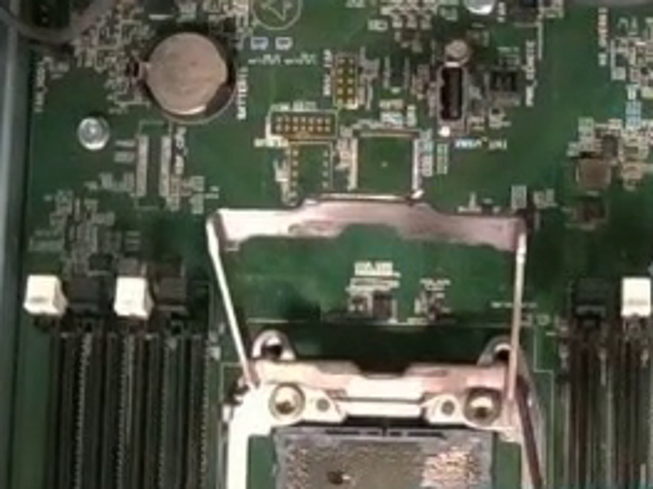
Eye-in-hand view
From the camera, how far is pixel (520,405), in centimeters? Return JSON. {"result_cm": 22.8}
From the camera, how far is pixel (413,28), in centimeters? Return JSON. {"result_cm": 24.3}
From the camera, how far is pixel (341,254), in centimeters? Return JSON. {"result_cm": 24.2}
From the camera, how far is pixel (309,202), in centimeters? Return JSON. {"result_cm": 24.2}
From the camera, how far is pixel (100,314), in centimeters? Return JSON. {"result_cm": 24.2}
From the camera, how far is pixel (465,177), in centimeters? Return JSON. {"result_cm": 23.9}
